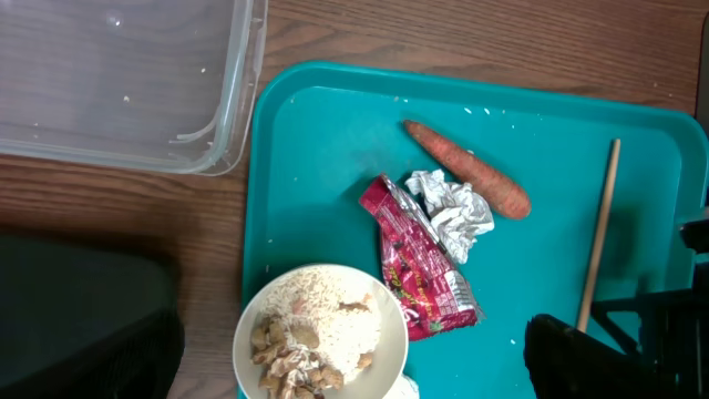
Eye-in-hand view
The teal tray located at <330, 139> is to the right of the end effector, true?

no

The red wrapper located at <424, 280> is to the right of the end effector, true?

yes

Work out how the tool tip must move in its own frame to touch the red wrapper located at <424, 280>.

right by 5.2 centimetres, then down by 9.9 centimetres, then forward by 14.4 centimetres

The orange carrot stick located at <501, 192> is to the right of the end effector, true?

yes

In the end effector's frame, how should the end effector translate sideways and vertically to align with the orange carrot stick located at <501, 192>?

right by 11.3 centimetres, then down by 4.4 centimetres

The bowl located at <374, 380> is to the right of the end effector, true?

yes

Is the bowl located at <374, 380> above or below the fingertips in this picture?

below

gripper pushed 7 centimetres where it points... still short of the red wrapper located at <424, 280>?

yes

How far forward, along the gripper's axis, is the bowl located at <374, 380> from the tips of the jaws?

~10.9 centimetres

